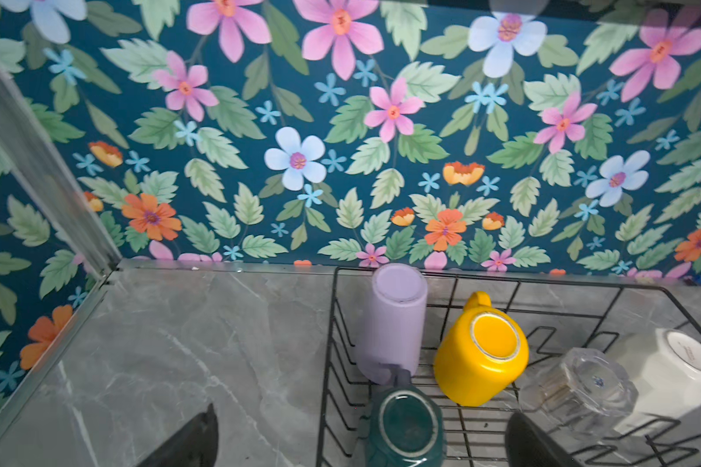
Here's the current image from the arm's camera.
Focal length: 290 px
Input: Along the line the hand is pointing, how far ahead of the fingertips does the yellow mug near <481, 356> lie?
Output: Around 16 centimeters.
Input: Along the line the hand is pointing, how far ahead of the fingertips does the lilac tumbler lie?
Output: Around 19 centimeters.
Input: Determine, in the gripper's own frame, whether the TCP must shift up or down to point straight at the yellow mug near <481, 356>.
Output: Down.
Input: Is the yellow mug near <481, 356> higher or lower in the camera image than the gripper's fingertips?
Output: Higher.
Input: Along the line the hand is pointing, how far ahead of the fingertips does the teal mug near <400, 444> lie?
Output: Around 8 centimeters.
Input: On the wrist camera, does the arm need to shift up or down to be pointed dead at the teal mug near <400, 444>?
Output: Down.
